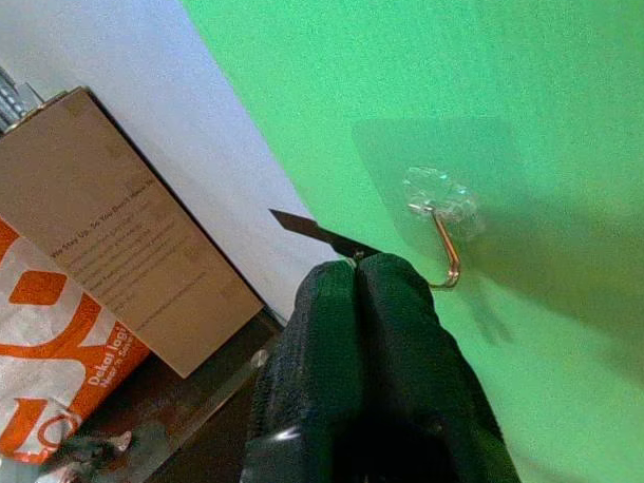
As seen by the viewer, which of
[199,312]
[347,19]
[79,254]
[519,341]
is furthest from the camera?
[199,312]

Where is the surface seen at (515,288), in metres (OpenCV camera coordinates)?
(0.051, 0.013, 0.113)

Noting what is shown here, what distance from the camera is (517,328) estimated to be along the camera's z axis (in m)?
0.124

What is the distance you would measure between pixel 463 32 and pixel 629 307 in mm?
66

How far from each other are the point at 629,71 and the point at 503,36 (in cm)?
2.0

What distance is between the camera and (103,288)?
1.776 feet

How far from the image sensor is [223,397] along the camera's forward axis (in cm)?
56.3

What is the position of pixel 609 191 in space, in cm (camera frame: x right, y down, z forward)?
(5.2, -0.9, 7.6)

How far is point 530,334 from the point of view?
0.122 m

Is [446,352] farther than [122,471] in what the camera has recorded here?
No

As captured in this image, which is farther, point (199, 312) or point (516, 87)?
point (199, 312)

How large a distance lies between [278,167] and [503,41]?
0.136 metres

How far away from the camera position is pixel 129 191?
52.4 centimetres

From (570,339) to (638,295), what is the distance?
0.093ft

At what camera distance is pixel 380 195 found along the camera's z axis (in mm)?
136

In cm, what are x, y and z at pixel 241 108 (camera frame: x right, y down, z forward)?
(-3.6, -5.9, 18.5)

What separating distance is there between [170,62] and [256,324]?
0.471m

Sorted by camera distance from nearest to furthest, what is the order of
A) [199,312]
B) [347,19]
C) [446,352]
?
1. [446,352]
2. [347,19]
3. [199,312]

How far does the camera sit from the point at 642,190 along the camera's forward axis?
72mm

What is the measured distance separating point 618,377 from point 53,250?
0.566 m

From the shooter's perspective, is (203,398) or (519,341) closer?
(519,341)

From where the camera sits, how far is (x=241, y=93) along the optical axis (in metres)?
0.171

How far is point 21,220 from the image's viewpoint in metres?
0.485
